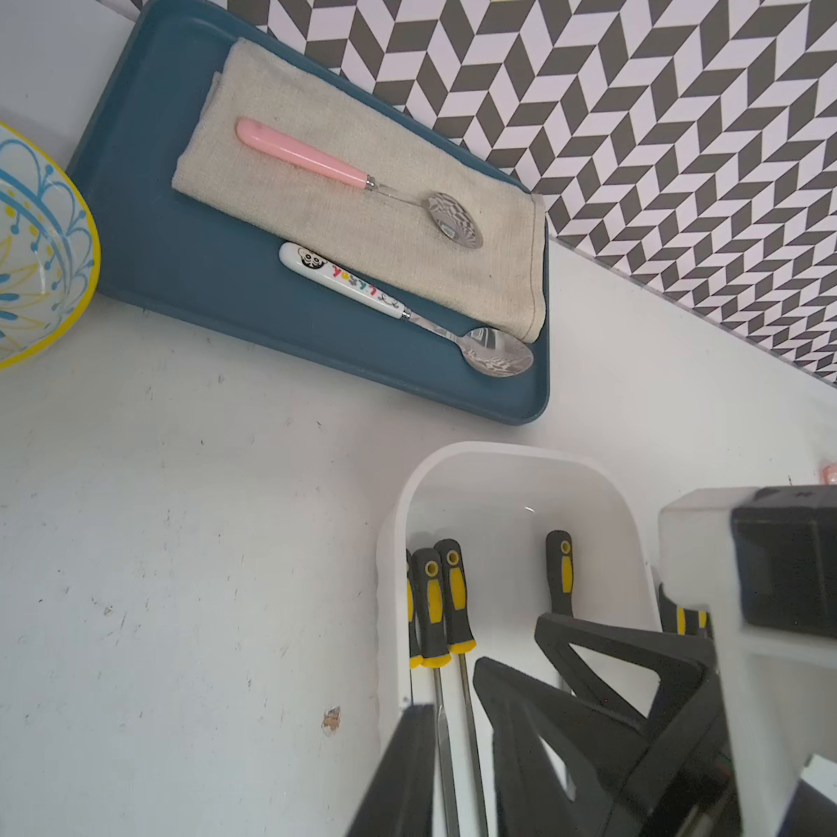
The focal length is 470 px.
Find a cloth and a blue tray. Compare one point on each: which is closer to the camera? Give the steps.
Cloth: at (381, 236), depth ≈ 35.1 cm
Blue tray: at (190, 263), depth ≈ 29.1 cm
Depths: 29.1 < 35.1
Closer to the camera: blue tray
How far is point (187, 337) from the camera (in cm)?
28.0
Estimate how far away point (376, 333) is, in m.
0.339
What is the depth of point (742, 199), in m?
0.438
